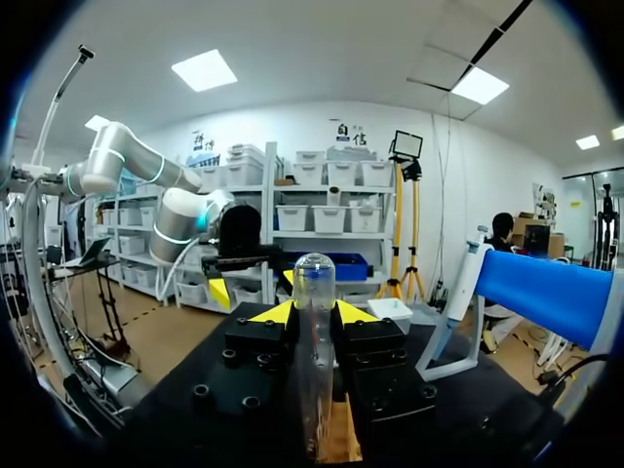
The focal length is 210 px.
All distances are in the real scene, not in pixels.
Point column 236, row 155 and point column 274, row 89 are 3 ft apart.
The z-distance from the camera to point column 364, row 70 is 5 ft.
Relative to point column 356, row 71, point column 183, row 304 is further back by 1 ft.
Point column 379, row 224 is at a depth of 7 ft.
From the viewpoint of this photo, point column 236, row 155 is 6 ft away.
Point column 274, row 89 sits 7 ft from the camera.
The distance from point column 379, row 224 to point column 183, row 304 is 8 ft.
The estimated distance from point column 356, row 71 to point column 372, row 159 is 3 ft.
